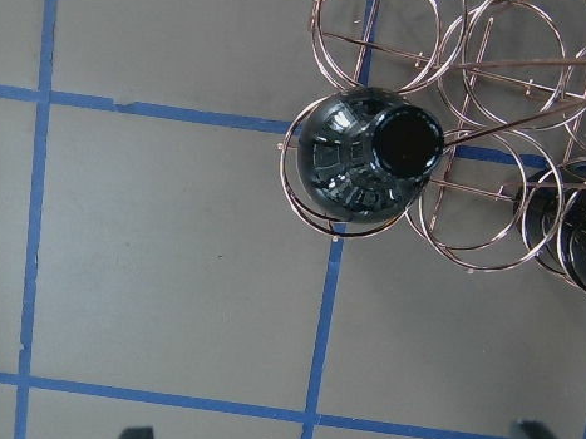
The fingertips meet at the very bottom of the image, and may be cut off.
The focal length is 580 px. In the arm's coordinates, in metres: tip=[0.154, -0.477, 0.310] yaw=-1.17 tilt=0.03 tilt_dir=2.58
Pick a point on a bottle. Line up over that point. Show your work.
Bottle: pixel (370, 146)
Where the gripper would land: (309, 252)
Error right in the image ≈ 0.018 m
Error up in the image ≈ 0.080 m
Image right, in the arm's axes = (cos(yaw), sin(yaw)) = (cos(-1.17), sin(-1.17)) = (0.390, -0.921)
Image up, in the arm's axes = (-sin(yaw), cos(yaw)) = (0.921, 0.390)
Move = error right · image right + error up · image up = 0.018 · (0.390, -0.921) + 0.080 · (0.921, 0.390) = (0.081, 0.015) m
Goal = tip + move = (0.154, -0.477) + (0.081, 0.015) = (0.235, -0.462) m
Distance to move = √(0.081² + 0.015²) = 0.082 m
Already lined up (within 0.02 m)? 0.082 ≥ 0.02, so no
